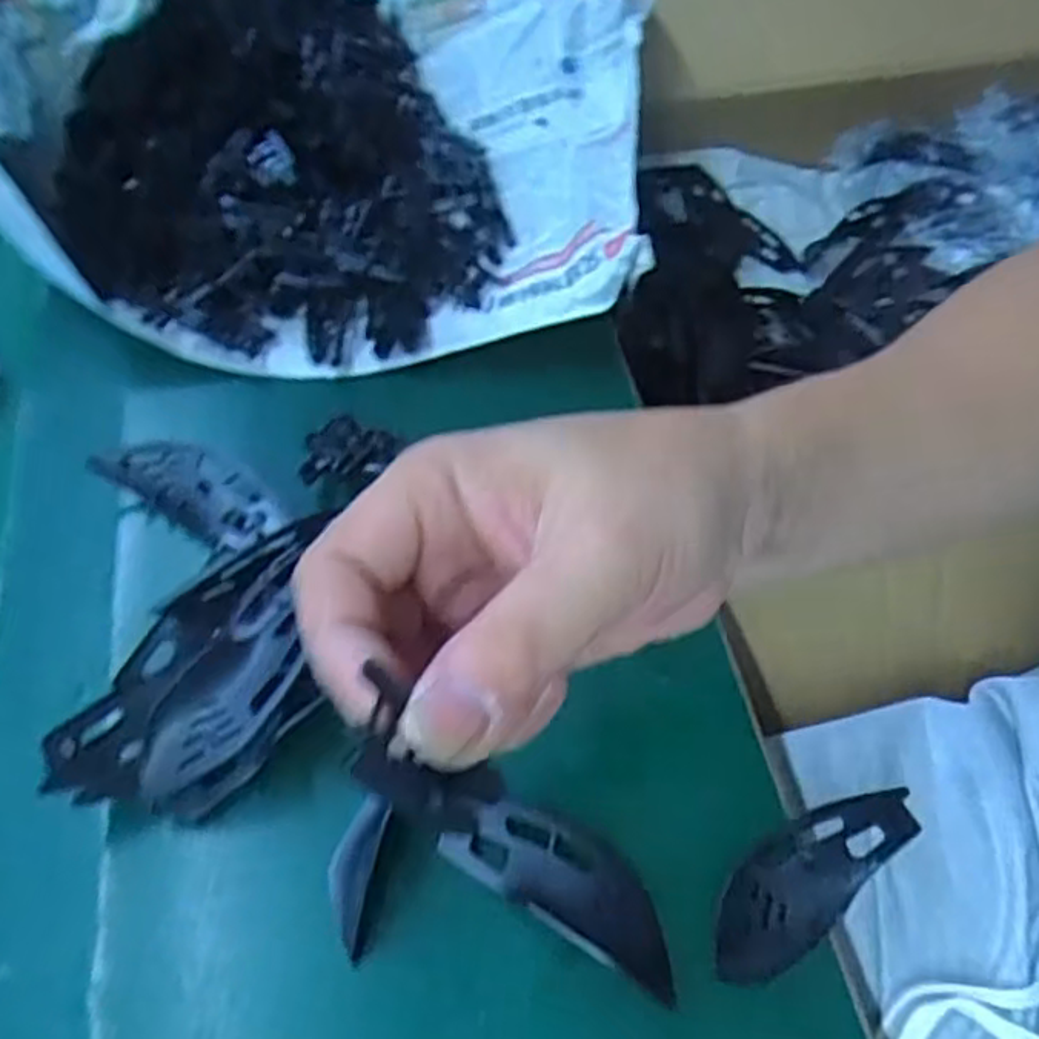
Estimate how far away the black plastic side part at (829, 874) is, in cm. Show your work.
Opposite edges: (898, 787), (723, 981)
True size ~ 9.3 cm
Apparent size = sqrt((898 - 723)**2 + (981 - 787)**2) = 261 px
Focal length ~ 930 px
Distance from the camera = focal length * true size / apparent size = 930 * 9.3 / 261 = 33.1 cm
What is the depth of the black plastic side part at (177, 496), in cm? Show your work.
Opposite edges: (88, 460), (288, 521)
True size ~ 9.3 cm
Apparent size = sqrt((288 - 88)**2 + (521 - 460)**2) = 209 px
Distance from the camera = focal length * true size / apparent size = 930 * 9.3 / 209 = 41.4 cm
